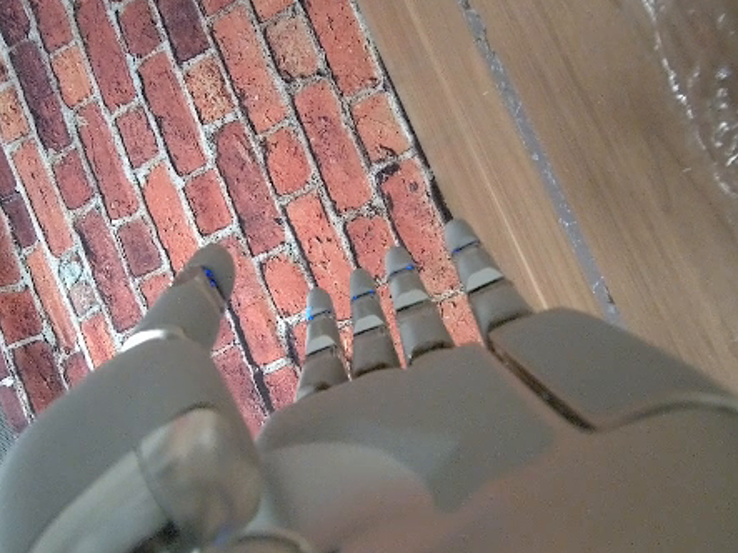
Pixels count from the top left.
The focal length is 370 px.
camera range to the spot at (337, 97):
52.9 cm
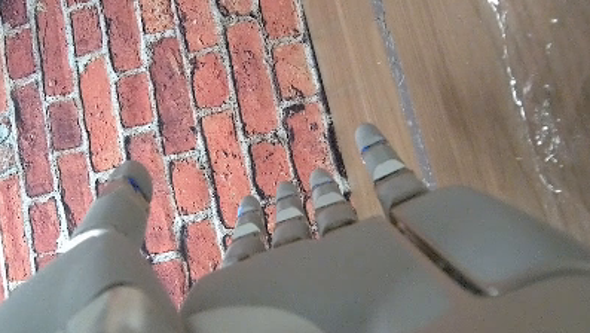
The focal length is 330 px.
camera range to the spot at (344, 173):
53.6 cm
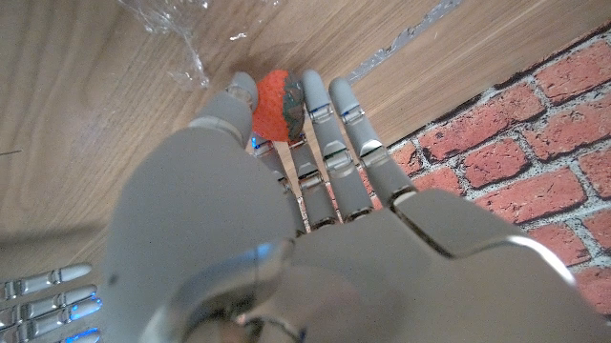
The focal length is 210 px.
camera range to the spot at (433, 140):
41.0 cm
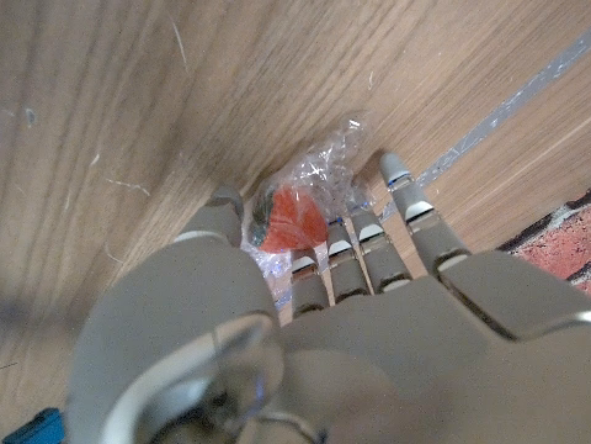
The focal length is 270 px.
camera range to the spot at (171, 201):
15.0 cm
